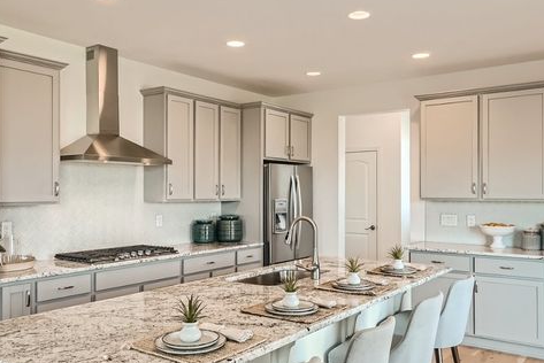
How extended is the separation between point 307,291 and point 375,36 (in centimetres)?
225

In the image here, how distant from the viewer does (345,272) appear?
10.2 feet

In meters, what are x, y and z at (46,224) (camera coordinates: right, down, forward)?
(-1.77, 0.34, 3.97)

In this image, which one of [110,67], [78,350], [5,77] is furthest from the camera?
[110,67]

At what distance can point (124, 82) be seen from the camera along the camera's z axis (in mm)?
4634

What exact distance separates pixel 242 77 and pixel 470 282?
3.35 m

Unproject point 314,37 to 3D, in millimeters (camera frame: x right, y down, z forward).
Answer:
(334, -1127, 3981)

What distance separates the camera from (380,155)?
7451 millimetres

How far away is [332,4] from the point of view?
3.27 metres

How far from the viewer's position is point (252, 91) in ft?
20.1

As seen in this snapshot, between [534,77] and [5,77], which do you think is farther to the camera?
[534,77]

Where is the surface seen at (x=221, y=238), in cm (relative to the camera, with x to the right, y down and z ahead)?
(-53, 60, 529)

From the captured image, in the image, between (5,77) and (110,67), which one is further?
(110,67)

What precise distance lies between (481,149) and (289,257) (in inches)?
89.9

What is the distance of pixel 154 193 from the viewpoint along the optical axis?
4.69 metres

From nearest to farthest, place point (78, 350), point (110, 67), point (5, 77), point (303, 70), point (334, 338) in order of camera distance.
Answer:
point (78, 350) → point (334, 338) → point (5, 77) → point (110, 67) → point (303, 70)

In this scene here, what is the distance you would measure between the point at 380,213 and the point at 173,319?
222 inches

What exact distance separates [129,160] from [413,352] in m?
2.66

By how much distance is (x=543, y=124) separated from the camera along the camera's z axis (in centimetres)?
444

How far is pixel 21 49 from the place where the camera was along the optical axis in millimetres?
3836

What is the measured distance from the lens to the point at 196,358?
154 cm

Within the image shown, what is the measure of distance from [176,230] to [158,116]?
117cm

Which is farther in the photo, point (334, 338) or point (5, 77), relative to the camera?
point (5, 77)
